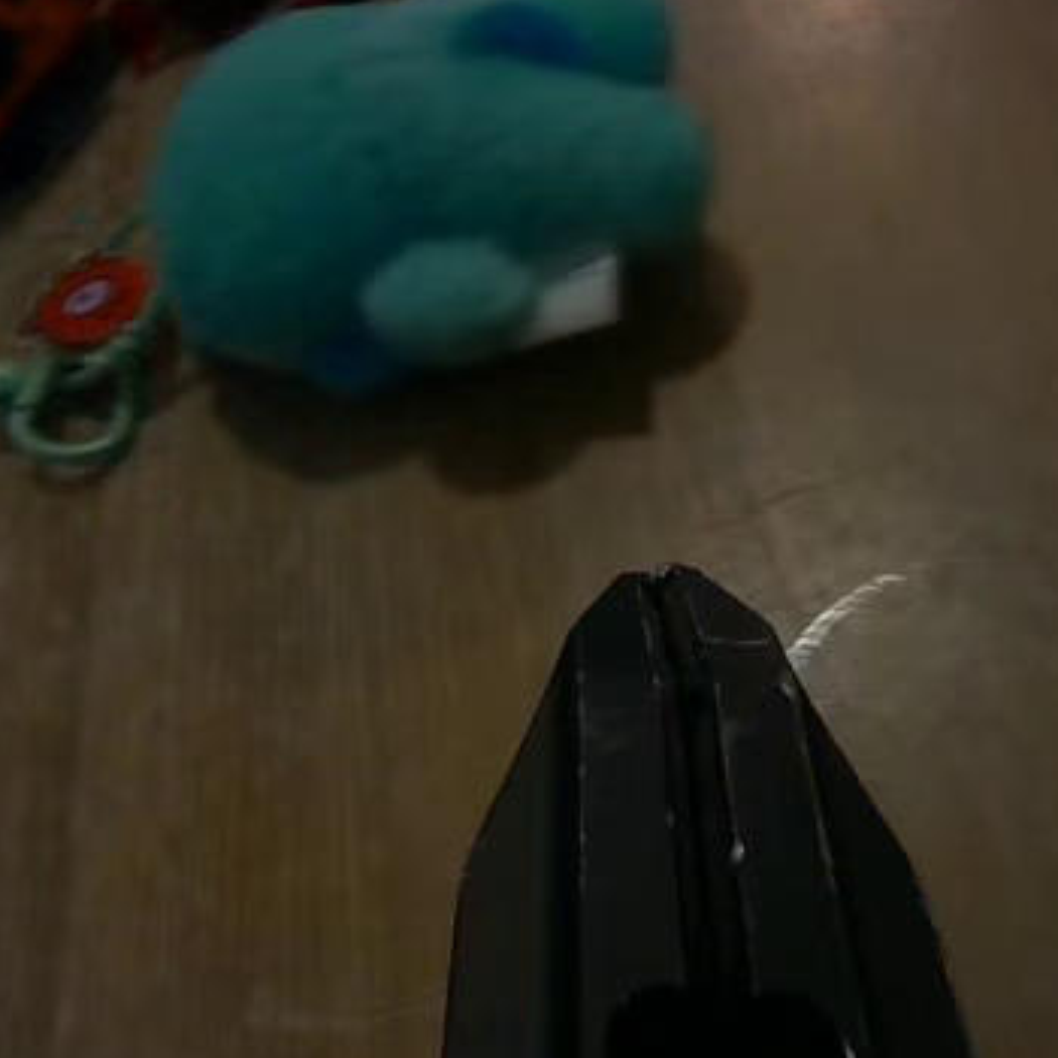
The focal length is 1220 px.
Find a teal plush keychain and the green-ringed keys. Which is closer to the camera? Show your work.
Teal plush keychain: at (418, 185), depth ≈ 17.8 cm
Green-ringed keys: at (74, 361), depth ≈ 22.9 cm
Comparison: 17.8 < 22.9
Closer to the camera: teal plush keychain
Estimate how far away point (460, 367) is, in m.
0.201
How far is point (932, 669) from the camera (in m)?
0.142
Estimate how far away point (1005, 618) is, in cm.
14.3
